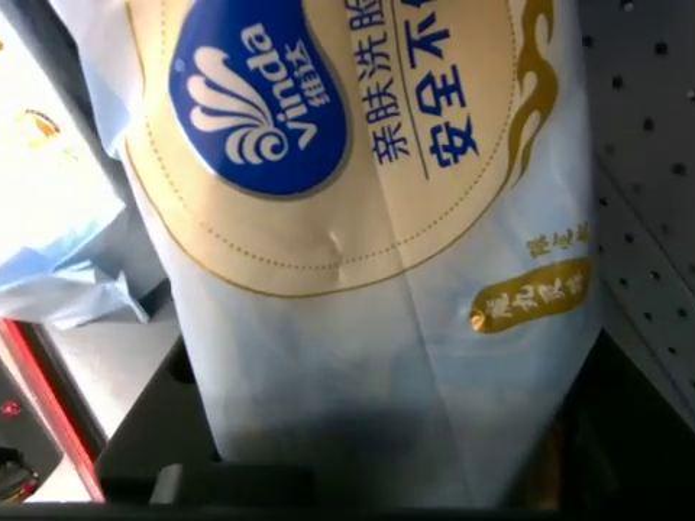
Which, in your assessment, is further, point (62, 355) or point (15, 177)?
point (62, 355)

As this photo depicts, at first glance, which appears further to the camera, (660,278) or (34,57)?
(660,278)

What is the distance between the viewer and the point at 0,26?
162mm

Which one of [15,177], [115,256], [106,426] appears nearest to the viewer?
[15,177]

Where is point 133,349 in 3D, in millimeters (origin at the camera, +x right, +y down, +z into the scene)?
(-110, 46, 243)

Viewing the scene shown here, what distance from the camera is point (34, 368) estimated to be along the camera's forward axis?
0.765 feet

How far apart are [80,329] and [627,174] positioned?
0.987 feet

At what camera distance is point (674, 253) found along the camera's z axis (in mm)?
261

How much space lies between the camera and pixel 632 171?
25.3 cm

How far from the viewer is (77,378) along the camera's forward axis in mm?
235

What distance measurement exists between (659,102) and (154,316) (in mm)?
271

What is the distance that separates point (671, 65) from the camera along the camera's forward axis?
0.210 metres

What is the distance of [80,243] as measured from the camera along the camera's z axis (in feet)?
0.521

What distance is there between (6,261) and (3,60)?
0.230ft

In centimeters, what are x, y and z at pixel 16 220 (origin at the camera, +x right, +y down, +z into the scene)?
(-10.6, -1.3, 14.9)

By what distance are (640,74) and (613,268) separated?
0.121 metres

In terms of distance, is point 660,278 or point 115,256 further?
point 660,278

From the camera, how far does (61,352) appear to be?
236 millimetres

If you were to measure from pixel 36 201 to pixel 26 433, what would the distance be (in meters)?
0.907

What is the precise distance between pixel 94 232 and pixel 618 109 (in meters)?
0.248

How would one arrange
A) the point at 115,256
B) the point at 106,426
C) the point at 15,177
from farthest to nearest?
the point at 106,426 > the point at 115,256 > the point at 15,177

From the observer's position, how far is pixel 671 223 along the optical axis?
25.3cm

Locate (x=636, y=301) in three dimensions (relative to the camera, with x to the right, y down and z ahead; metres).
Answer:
(0.180, 0.026, 0.295)
